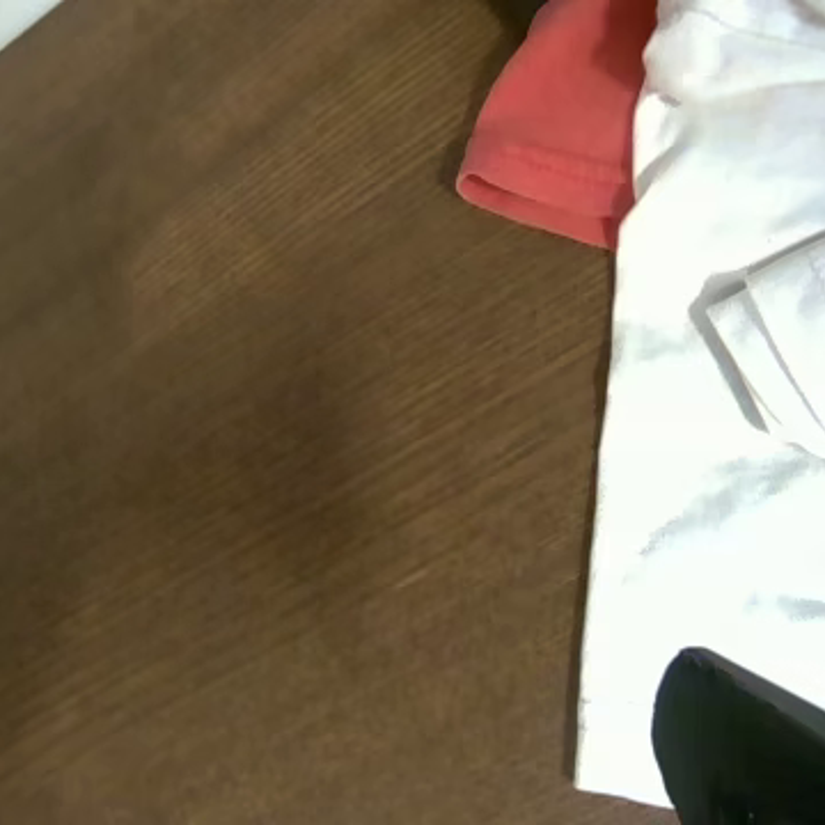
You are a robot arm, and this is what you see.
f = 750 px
(1) what sideways move puts the gripper in line with the white garment @ <823, 541>?
Solution: right 11.8 centimeters
(2) what sideways move puts the gripper in line with the red garment @ <548, 159>?
Solution: right 6.4 centimeters
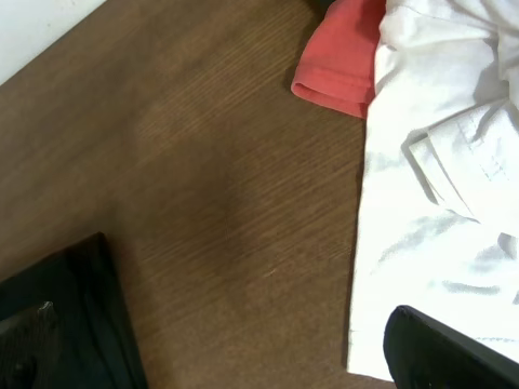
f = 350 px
(3) what sideways move puts the gripper in line with the red garment @ <334, 76>?
Solution: right 6.5 centimeters
(4) what sideways move puts the gripper in line with the white garment @ <464, 257>?
Solution: right 11.8 centimeters
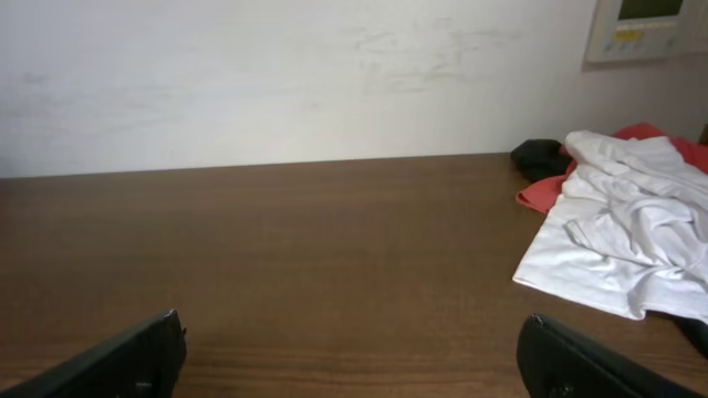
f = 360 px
(5) what sideways move puts the gripper in line with the red garment @ <537, 197>?
Solution: right 23.7 centimeters
(6) what sideways move puts the gripper in line with the white garment @ <615, 255>?
Solution: right 25.6 centimeters
